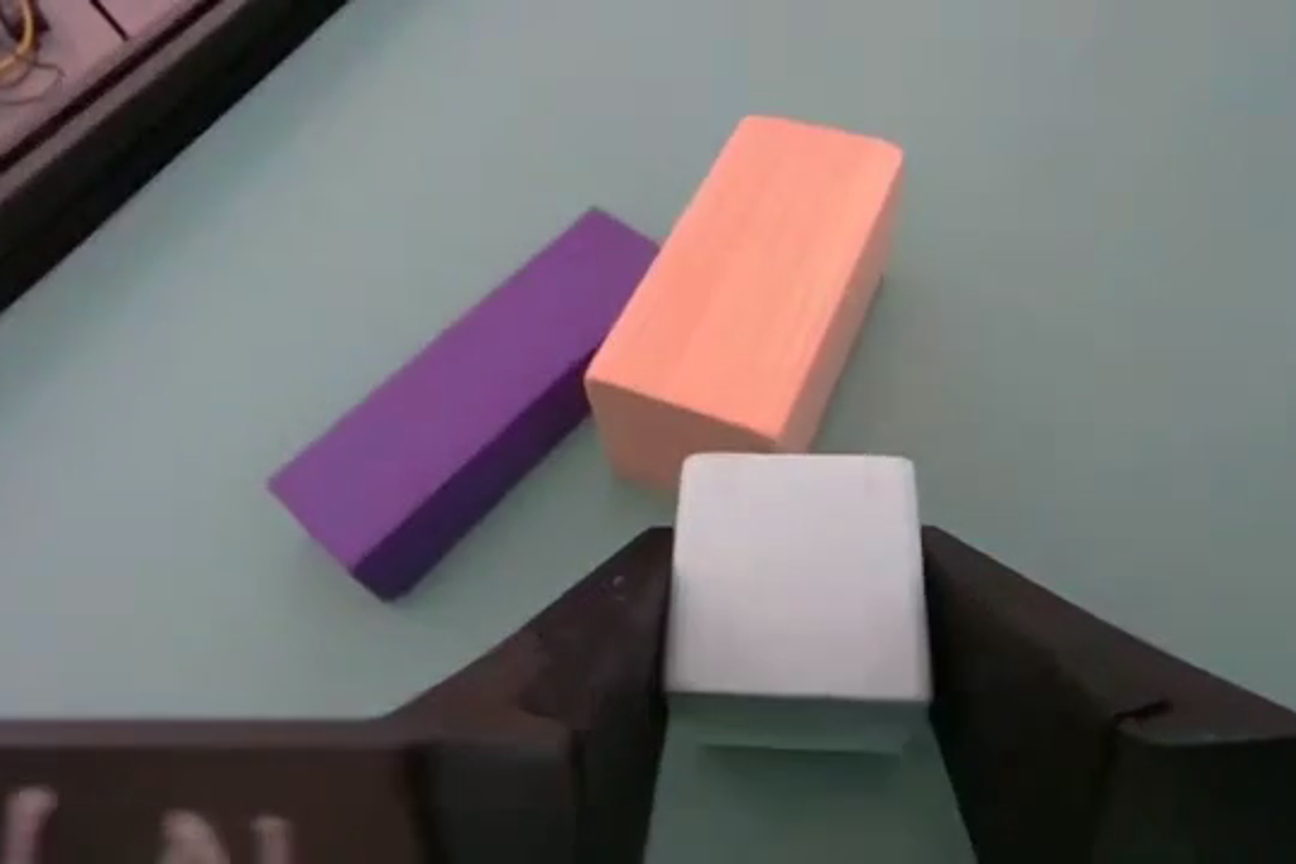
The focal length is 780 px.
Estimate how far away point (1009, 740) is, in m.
0.075
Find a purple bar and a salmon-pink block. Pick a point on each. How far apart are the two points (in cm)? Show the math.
Purple bar: pixel (466, 397), depth ≈ 12.6 cm
Salmon-pink block: pixel (747, 277), depth ≈ 11.8 cm
Gap across the image ≈ 4.9 cm
Depth gap = 12.6 - 11.8 = 0.8 cm
Distance = √(gap across the image² + depth gap²) = √(4.9² + 0.8²) = 5.0 cm
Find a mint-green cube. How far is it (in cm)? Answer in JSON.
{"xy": [800, 565], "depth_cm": 9.4}
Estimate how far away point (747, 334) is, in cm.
11.2
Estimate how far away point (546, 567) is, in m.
0.127
